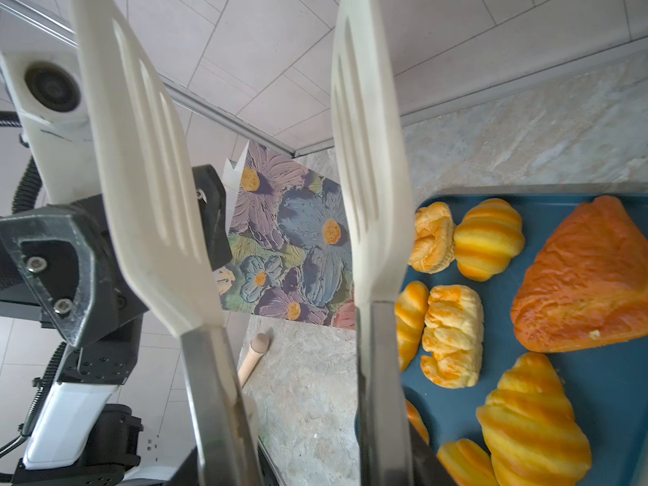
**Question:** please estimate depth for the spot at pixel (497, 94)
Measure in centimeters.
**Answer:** It's 40.8 centimeters away.

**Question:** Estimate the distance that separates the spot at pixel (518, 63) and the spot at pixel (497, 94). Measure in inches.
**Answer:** They're about 1.4 inches apart.

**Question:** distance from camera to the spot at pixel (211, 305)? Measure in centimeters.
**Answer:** Roughly 6.6 centimeters from the viewpoint.

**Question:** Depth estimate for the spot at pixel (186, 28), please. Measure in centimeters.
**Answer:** Close to 49.7 centimeters.

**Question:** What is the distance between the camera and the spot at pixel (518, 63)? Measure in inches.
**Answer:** 15.4 inches, roughly.

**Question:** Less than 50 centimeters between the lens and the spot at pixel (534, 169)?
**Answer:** Yep.

